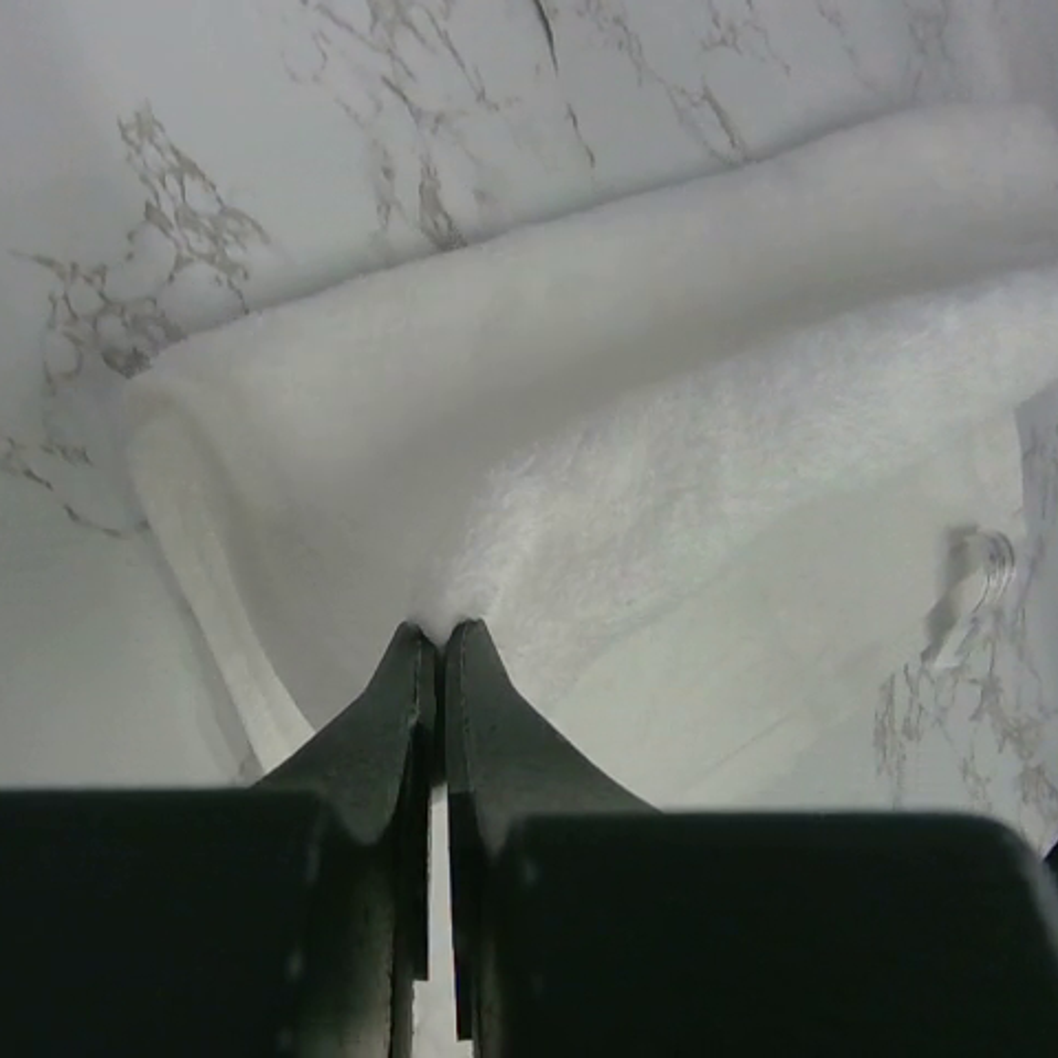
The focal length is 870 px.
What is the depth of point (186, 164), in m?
0.240
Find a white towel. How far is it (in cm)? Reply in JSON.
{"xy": [671, 336], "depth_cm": 30.8}
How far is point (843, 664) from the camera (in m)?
0.390
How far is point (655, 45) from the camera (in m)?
0.332
